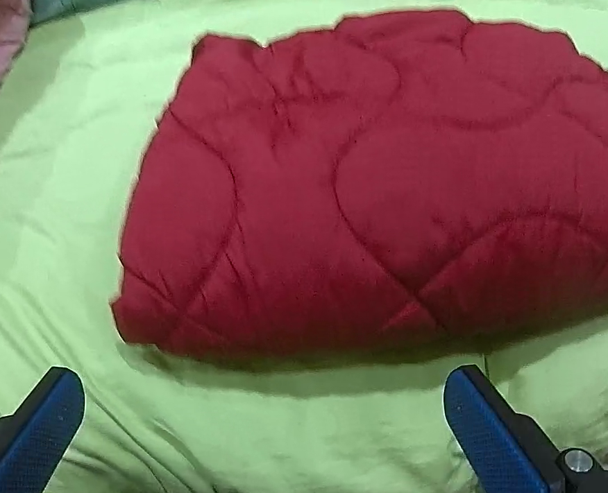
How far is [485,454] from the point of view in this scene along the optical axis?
0.283 ft

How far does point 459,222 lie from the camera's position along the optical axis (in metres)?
0.228

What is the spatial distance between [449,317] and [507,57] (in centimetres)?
24.2

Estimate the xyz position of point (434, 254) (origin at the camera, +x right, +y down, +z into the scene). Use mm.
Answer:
(72, 5, 228)

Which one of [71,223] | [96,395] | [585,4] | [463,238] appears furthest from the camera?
[585,4]

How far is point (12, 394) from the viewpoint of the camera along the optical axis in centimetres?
25.6

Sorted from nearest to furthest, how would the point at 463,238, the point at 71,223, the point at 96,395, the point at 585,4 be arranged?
the point at 463,238 < the point at 96,395 < the point at 71,223 < the point at 585,4

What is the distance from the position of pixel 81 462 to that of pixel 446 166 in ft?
1.013

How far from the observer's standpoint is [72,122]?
46.1cm

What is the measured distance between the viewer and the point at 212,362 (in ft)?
0.895

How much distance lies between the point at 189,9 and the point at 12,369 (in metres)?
0.564

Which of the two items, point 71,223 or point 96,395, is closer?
point 96,395

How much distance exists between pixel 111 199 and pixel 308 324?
0.814ft

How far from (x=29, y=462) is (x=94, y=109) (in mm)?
499

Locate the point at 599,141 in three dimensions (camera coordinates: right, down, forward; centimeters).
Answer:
(21.7, -7.5, 25.2)

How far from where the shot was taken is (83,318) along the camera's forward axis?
297 mm

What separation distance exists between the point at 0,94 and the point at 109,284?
476 mm

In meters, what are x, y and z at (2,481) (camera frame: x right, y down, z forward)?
(-0.057, 0.046, 0.058)

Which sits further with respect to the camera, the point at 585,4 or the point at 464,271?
the point at 585,4

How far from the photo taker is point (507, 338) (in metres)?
0.279

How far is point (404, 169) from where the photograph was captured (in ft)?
0.810

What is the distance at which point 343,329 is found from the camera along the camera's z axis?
0.784ft

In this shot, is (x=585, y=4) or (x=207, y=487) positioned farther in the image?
(x=585, y=4)
